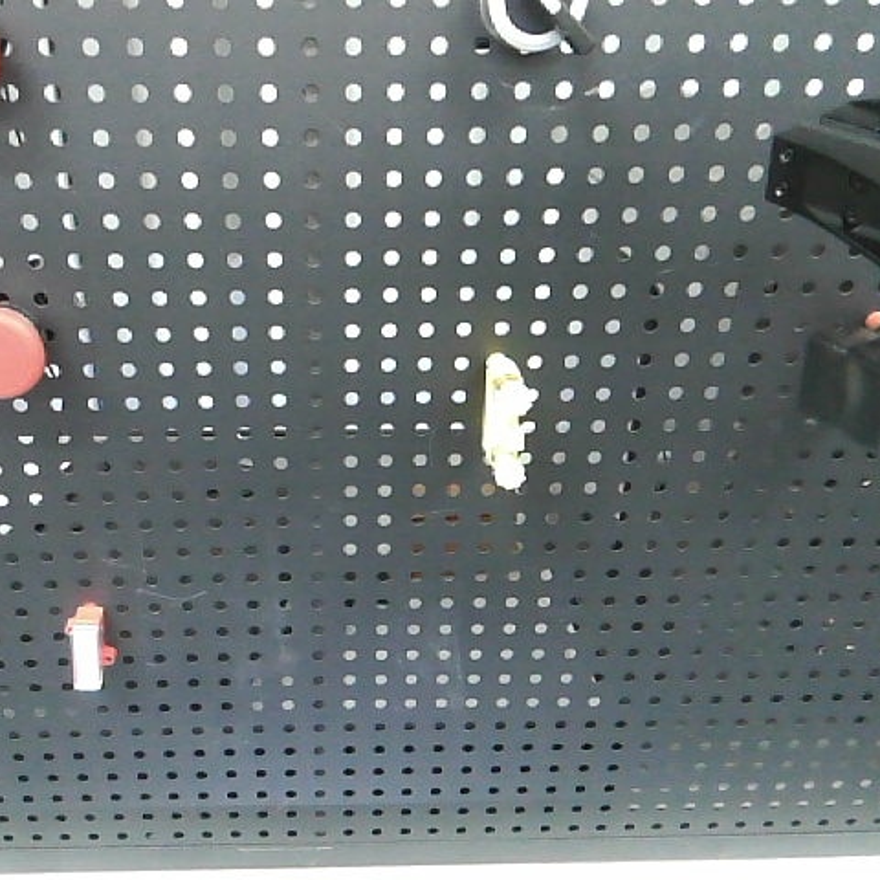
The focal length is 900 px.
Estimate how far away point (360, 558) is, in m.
0.431
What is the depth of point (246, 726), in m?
0.475
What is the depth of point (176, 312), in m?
0.372
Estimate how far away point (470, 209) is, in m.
0.357
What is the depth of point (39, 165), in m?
0.346
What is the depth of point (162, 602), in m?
0.437
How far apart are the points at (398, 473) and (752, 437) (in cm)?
16.2
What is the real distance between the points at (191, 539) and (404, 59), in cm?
22.8
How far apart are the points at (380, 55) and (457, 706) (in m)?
0.317
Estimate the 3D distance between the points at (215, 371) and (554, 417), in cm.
15.0
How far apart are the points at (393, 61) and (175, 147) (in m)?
0.088
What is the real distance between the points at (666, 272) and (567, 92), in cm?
8.6
